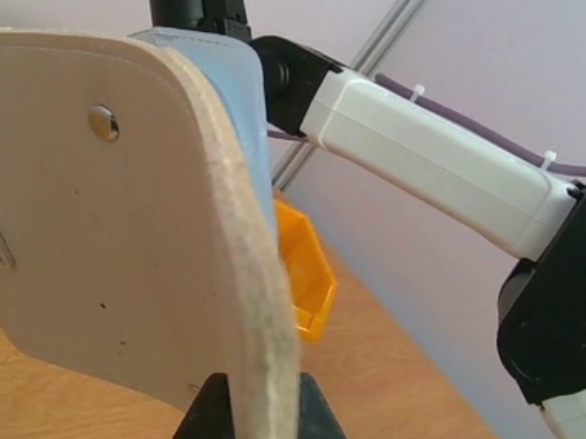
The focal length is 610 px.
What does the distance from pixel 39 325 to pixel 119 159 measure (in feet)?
0.289

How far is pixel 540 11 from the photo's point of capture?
846 millimetres

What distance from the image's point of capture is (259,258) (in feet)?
0.258

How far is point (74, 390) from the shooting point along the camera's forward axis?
419mm

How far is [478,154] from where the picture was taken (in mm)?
393

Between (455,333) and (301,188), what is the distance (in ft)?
1.166

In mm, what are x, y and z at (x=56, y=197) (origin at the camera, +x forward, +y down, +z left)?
(143, -5, 58)

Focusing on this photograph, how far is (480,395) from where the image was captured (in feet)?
2.707

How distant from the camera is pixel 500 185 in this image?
0.391m

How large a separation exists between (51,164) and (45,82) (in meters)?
0.021

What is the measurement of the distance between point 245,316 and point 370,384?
64.6cm

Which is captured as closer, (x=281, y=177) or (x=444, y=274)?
(x=444, y=274)

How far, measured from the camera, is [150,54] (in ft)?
0.334

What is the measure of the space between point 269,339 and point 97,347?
0.385 ft

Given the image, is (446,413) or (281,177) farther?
(281,177)

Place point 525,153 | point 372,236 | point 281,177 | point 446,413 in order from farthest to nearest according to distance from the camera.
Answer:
point 281,177, point 372,236, point 446,413, point 525,153

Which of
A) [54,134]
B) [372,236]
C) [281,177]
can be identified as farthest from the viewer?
[281,177]

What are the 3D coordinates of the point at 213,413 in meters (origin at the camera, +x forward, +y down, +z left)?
(0.079, 0.025, 0.010)

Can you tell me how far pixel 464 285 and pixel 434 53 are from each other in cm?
35.7

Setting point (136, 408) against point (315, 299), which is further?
point (315, 299)

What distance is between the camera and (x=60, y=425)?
1.276ft

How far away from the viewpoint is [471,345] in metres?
0.841

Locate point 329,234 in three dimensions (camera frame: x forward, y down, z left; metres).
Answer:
(1.001, 0.025, -0.058)
